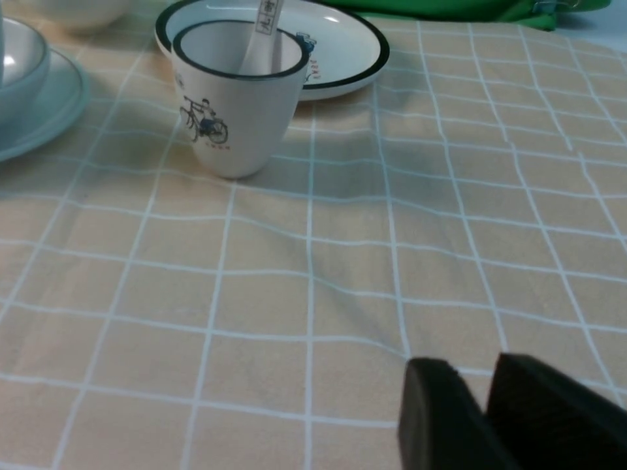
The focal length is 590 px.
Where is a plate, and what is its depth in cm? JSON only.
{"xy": [346, 44], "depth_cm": 51.2}
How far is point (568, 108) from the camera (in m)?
0.490
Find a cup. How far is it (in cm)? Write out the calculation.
Position in the image: (239, 105)
Opposite edges: (179, 99), (298, 99)
Apparent size = 298 - 179 = 119 px
True size: about 6.7 cm
Depth = focal length * true size / apparent size = 590 * 6.7 / 119 = 33.2 cm
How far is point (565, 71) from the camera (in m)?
0.543
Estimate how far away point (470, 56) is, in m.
0.547
